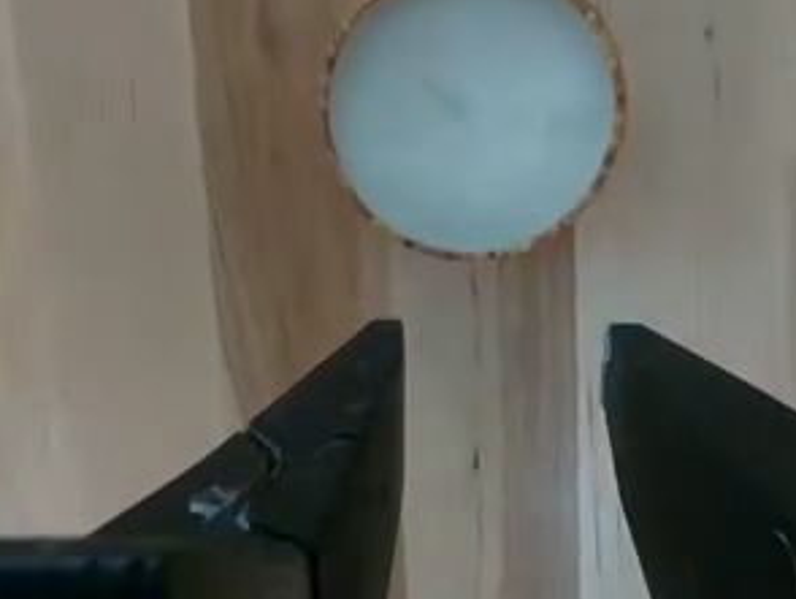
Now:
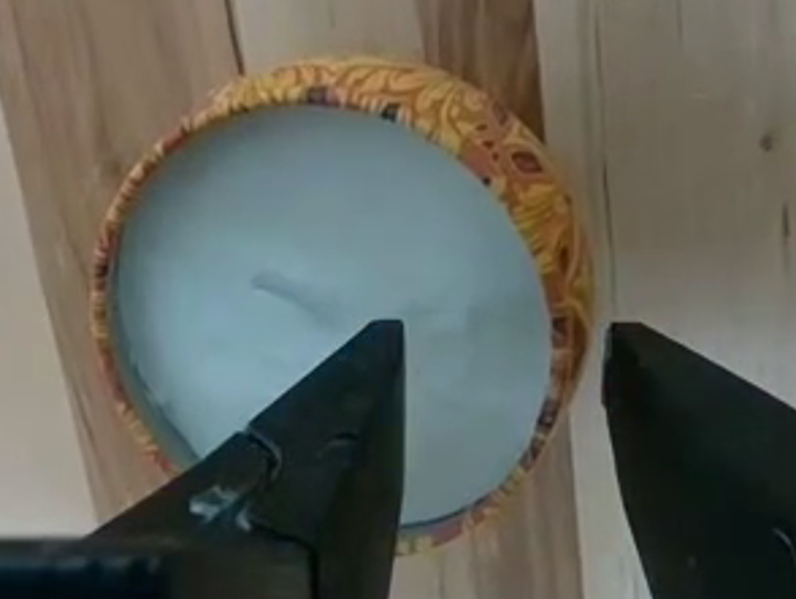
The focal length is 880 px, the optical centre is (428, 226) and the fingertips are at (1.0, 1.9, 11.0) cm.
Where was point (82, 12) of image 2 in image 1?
out of view
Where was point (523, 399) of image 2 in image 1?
[582, 168]
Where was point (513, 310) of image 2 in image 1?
[585, 113]
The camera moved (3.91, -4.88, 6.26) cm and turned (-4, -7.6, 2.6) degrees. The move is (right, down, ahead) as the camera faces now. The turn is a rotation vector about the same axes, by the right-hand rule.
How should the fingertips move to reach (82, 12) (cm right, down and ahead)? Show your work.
Match in image 1: out of view, so can't triangulate
Depth by eye ~ 13.9 cm
Right of the camera = (x - centre x) * depth / focal length = (82 - 428) * 13.9 / 880 = -5.5 cm
Down from the camera = (y - centre y) * depth / focal length = (12 - 226) * 13.9 / 880 = -3.4 cm
Offset = (right, down, depth) - fingertips = (-5.5, -3.4, 13.9) - (1.0, 1.9, 11.0) = (-6.5, -5.3, 2.9) cm
Between the fingers? no
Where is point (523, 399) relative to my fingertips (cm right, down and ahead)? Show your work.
Match in image 1: (582, 168)
Lens distortion: small
Without the rotation = (582, 168) rotated by (4, 7.6, -2.6) degrees = (703, 93)
Parallax in y = 93 - 399 = -306 px
Pixels from centre = 93 - 226 = -133 px
Depth = (focal length * move down - pixels from centre * move ahead) / parallax = (880 * (-4.88) - (-133) * 6.26) / (-306) = (-4294.4 - (-832.58)) / (-306) = -3461.82 / (-306) = 11.3 cm
Right of the camera = (x - centre x) * depth / focal length = (523 - 428) * 11.3 / 880 = 1.2 cm
Down from the camera = (y - centre y) * depth / focal length = (399 - 226) * 11.3 / 880 = 2.2 cm
Offset = (right, down, depth) - fingertips = (1.2, 2.2, 11.3) - (1.0, 1.9, 11.0) = (0.2, 0.3, 0.3) cm
Between the fingers? yes
